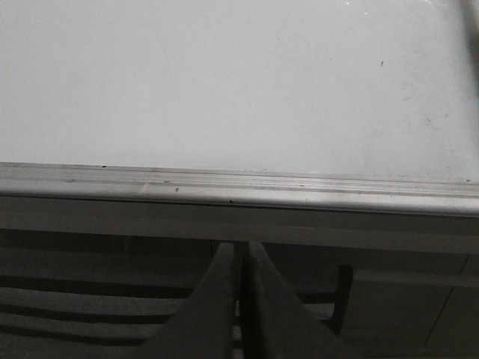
<question>Robot self-check: advance 7 cm in gripper direction; still short of the ledge seen at column 240, row 187?
(A) Yes
(B) No</question>
<answer>(A)</answer>
<question>Sighting down the gripper, is the ledge seen at column 240, row 187 within 0.8 cm of that line?
(A) No
(B) Yes</question>
<answer>(A)</answer>
